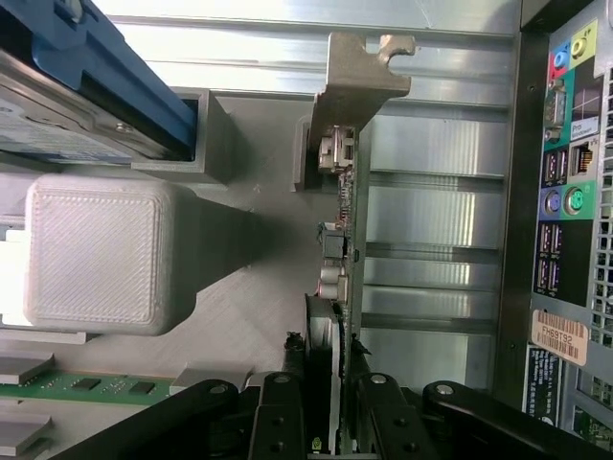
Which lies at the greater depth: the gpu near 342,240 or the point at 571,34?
point at 571,34

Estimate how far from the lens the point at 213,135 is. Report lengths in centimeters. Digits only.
18

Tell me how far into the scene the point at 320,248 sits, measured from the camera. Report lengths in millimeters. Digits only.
207

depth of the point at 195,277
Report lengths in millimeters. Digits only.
79

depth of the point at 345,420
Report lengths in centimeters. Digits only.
13

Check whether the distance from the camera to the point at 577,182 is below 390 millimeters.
yes

